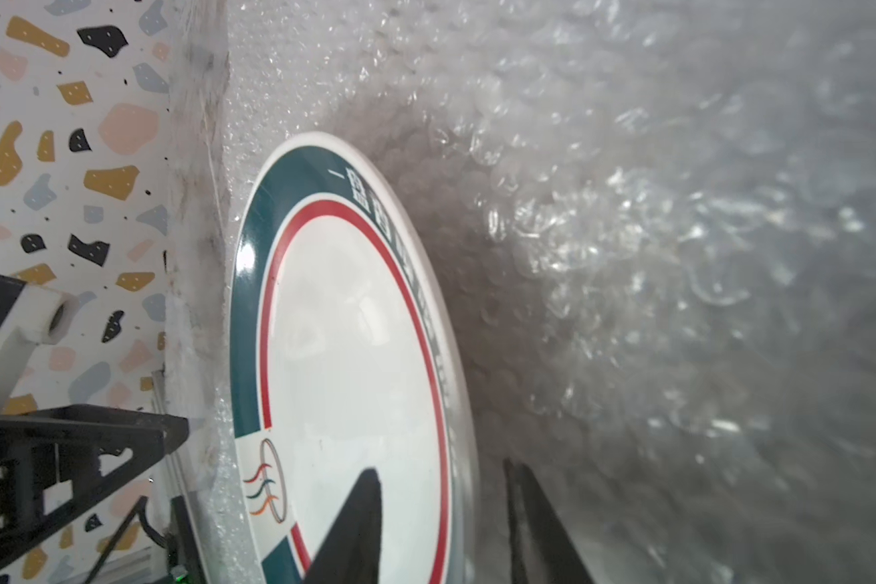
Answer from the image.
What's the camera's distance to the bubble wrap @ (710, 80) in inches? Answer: Approx. 2.9 inches
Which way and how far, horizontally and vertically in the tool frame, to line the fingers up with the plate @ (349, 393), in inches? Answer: 1.4 inches left, 1.2 inches down
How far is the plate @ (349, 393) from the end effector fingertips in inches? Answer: Approx. 2.9 inches
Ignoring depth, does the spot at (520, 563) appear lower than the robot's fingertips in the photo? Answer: Yes
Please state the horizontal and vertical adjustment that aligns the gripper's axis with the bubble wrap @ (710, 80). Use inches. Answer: 1.7 inches right, 3.0 inches up
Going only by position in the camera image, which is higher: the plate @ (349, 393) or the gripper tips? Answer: The plate @ (349, 393)
